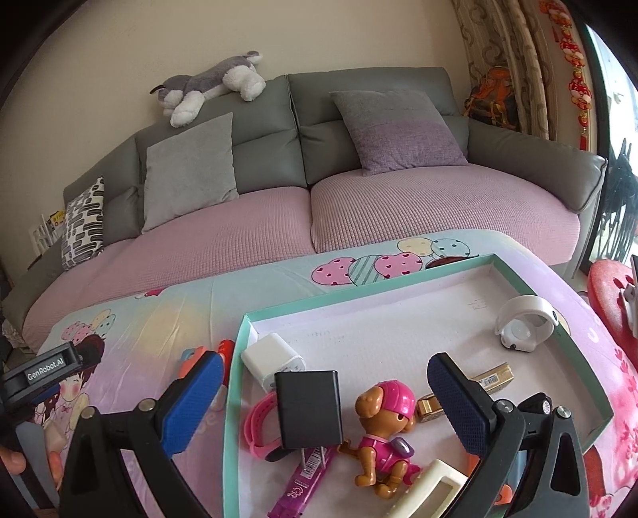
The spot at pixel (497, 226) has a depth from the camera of 41 cm.
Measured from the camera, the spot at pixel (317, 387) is 14 cm away.
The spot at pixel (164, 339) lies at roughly 27 cm from the camera.
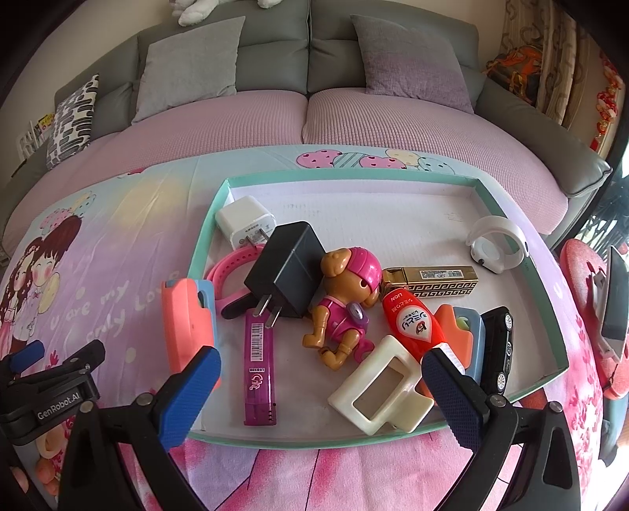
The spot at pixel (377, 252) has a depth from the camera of 20 cm.
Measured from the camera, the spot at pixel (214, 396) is 14 cm away.
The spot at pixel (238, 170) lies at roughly 28 cm from the camera.
